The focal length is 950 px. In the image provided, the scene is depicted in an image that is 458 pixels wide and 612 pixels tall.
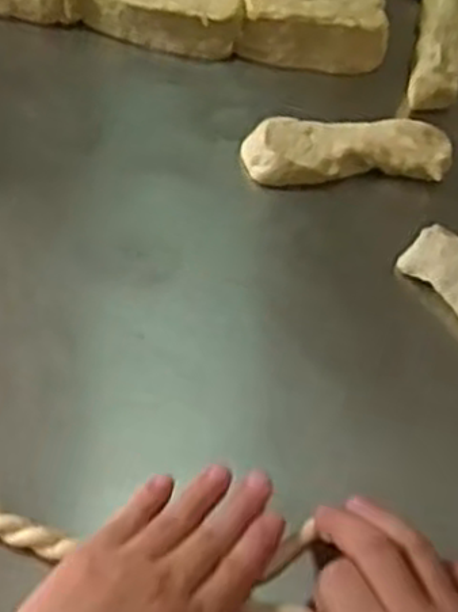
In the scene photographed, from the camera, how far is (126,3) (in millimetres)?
714

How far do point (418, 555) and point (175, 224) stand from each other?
11.00 inches

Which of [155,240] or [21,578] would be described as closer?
[21,578]

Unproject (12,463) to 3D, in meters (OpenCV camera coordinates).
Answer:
(-0.125, 0.091, 0.534)

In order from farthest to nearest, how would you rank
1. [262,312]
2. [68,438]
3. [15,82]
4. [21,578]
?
1. [15,82]
2. [262,312]
3. [68,438]
4. [21,578]

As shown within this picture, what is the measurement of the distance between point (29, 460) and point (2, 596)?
8.3cm

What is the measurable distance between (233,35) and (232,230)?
16.8cm

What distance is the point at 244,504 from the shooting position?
529mm

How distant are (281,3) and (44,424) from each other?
373 mm

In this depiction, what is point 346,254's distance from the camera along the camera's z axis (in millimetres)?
661

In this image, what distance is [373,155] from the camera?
2.262 feet

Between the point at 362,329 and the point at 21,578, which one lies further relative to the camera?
the point at 362,329

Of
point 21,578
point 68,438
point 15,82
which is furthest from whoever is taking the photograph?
point 15,82

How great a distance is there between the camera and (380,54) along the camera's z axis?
0.746 metres

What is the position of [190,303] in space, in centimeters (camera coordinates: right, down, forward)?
(-2.6, -0.2, 62.9)

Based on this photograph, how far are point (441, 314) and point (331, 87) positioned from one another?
8.95 inches

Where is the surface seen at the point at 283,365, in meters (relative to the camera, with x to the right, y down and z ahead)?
(0.035, 0.039, 0.619)

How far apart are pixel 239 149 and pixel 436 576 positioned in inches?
13.03

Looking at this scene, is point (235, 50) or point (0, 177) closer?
point (0, 177)

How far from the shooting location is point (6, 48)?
2.360 feet

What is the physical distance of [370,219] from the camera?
683mm

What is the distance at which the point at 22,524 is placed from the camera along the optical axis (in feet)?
1.638

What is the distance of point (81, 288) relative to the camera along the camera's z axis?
0.618m
